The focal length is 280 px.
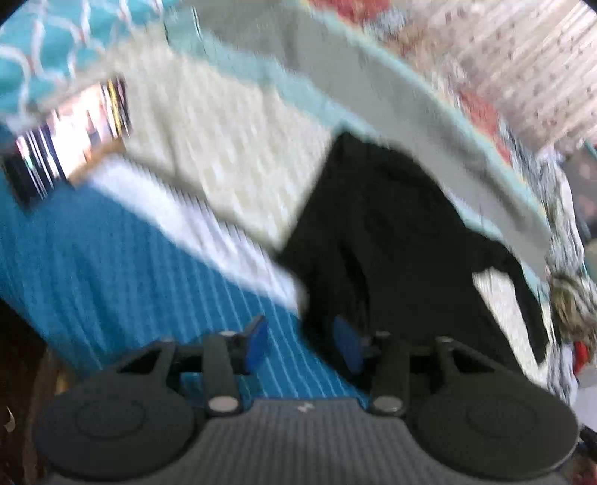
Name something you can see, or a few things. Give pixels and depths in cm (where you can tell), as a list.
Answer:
- grey strip (403,108): 57.2 cm
- black pants (391,239)
- cream zigzag panel (238,149): 31.7 cm
- dark printed package (71,149)

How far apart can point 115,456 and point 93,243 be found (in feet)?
0.74

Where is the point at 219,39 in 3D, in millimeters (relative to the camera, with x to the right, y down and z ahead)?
(-173, -435, 413)

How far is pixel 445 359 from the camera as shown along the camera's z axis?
0.254 feet

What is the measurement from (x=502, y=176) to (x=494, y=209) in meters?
0.12

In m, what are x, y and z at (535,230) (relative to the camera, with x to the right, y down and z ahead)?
(0.796, -0.088, 0.711)

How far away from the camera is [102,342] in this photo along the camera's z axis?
6.69 inches

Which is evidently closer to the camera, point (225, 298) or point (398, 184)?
point (225, 298)

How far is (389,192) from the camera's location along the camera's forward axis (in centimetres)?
41.6

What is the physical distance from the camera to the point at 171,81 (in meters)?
0.32

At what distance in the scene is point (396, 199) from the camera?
1.369ft

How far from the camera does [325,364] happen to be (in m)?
0.25

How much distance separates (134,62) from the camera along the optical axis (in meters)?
0.30

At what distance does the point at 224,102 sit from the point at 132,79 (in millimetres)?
157

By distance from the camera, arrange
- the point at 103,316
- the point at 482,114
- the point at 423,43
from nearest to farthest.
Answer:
the point at 103,316
the point at 423,43
the point at 482,114

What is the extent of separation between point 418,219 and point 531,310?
45.9 cm

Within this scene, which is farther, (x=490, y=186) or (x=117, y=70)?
(x=490, y=186)

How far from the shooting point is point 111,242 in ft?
0.67
